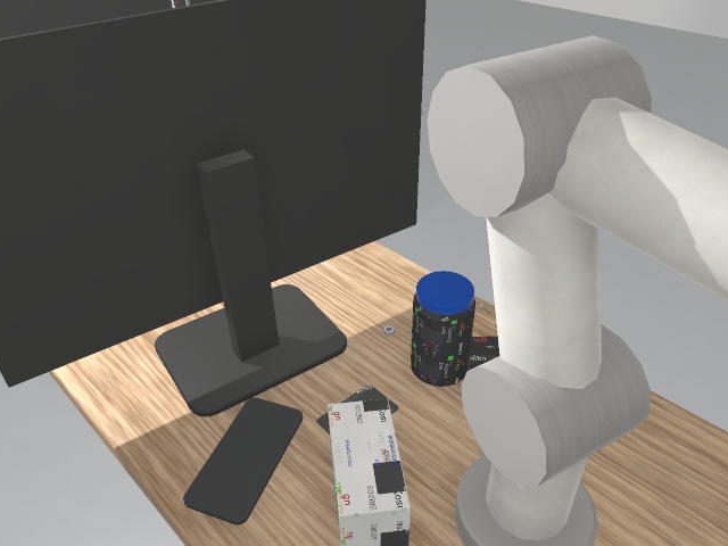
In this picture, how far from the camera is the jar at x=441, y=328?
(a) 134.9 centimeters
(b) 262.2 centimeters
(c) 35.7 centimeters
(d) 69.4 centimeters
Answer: (d) 69.4 centimeters
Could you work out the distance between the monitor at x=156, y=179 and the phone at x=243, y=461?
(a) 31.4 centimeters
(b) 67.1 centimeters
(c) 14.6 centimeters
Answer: (a) 31.4 centimeters
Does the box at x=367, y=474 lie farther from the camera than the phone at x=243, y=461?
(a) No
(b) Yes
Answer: (a) No
